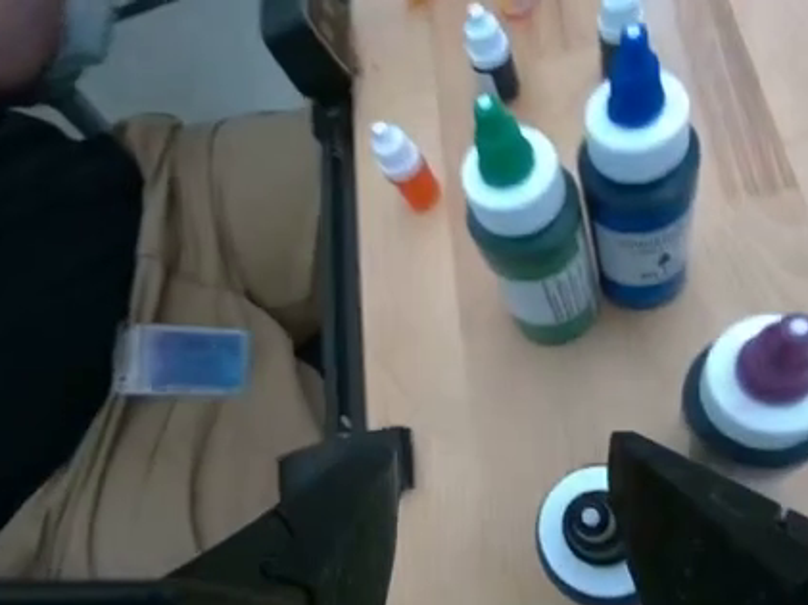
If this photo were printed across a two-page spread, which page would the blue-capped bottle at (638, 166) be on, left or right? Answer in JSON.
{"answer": "right"}
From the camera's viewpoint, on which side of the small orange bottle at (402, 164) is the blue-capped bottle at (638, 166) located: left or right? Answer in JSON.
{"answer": "right"}
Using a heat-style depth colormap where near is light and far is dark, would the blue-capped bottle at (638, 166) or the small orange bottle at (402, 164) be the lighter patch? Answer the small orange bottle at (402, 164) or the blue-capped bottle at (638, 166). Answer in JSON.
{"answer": "the blue-capped bottle"}
